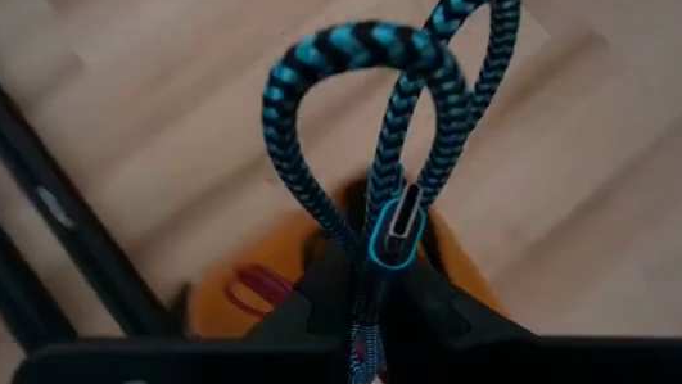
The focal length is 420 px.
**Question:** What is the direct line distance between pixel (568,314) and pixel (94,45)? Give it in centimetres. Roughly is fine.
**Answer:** 36 centimetres

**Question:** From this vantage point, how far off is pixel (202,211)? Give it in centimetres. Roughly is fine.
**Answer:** 27 centimetres

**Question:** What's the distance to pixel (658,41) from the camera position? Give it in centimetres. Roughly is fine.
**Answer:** 29 centimetres

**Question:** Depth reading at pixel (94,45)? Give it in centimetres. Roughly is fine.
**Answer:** 28 centimetres

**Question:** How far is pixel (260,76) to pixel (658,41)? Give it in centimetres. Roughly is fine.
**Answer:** 27 centimetres

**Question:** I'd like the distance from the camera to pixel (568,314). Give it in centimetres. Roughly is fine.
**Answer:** 27 centimetres

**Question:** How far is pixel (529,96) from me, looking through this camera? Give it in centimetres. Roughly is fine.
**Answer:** 28 centimetres

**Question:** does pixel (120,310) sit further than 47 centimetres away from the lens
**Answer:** Nope

